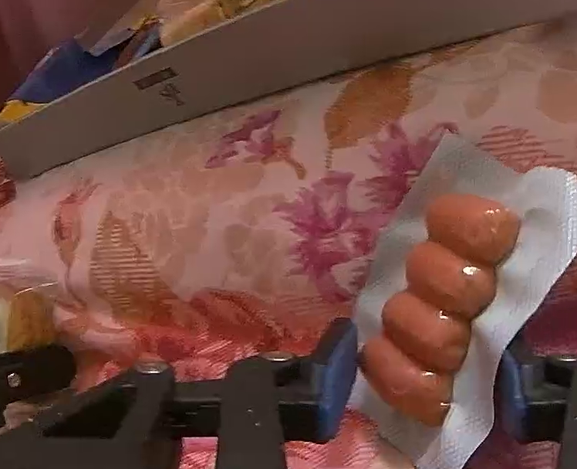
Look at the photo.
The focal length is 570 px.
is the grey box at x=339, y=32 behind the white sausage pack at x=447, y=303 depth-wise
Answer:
Yes.
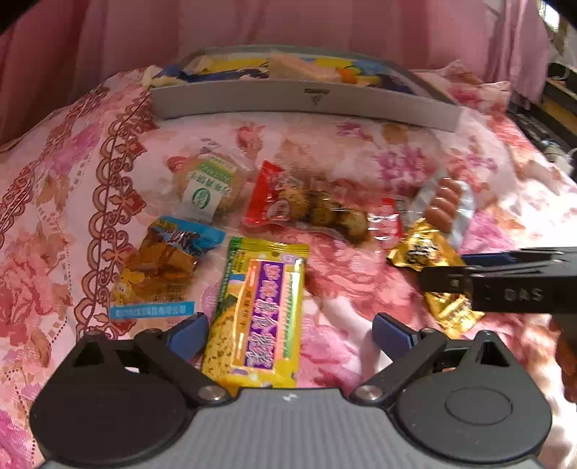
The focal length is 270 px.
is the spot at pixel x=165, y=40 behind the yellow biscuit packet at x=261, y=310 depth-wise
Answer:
Yes.
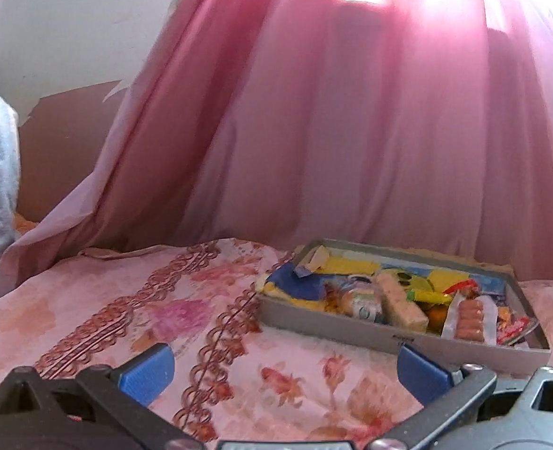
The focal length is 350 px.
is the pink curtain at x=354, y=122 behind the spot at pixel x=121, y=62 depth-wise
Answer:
No.
